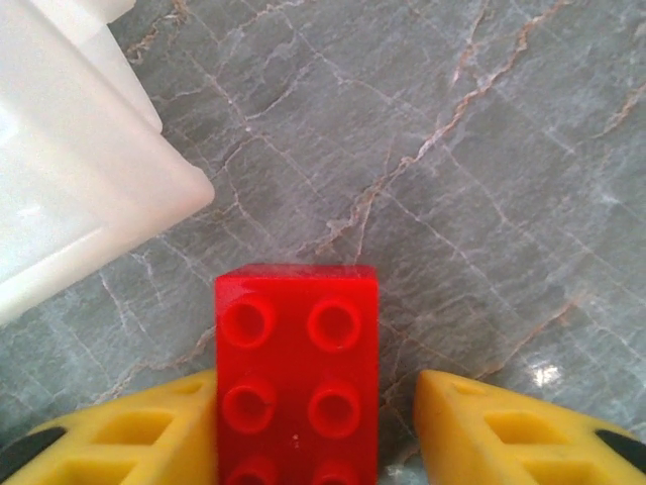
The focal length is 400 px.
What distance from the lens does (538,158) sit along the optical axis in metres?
0.087

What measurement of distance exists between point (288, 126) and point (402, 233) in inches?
1.43

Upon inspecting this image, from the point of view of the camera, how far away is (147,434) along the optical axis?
0.072 meters

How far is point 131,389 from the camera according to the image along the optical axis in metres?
0.100

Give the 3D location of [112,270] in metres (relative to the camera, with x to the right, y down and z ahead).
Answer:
(-0.054, 0.008, 0.099)

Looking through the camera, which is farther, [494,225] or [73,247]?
[494,225]

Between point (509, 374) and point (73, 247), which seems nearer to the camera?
point (73, 247)

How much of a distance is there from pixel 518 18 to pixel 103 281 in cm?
11.5

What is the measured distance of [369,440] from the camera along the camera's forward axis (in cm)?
7.3

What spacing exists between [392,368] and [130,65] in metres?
0.096

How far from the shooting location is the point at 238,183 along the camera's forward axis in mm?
94

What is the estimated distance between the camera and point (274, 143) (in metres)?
0.093

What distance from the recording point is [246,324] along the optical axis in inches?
2.84

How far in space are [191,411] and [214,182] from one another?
5.1 cm

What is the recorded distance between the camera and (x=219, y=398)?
7.6 centimetres

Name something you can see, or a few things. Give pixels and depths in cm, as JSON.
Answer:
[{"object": "red rectangular plastic brick", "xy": [296, 374], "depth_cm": 7.2}]

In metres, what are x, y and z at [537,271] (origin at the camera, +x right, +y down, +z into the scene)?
(0.047, 0.007, 0.088)
